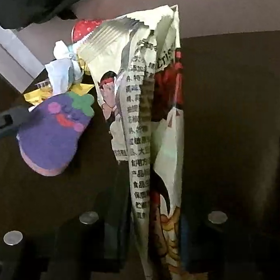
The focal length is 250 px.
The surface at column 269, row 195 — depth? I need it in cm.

14.6cm, roughly.

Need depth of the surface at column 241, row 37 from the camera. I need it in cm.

About 24.9cm from the camera.

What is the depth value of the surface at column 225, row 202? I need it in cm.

15.9cm, roughly.

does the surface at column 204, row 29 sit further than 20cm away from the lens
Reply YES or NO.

YES

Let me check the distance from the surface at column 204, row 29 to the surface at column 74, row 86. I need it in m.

Looks like 0.205m.

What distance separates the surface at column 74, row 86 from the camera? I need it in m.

About 0.360m from the camera.

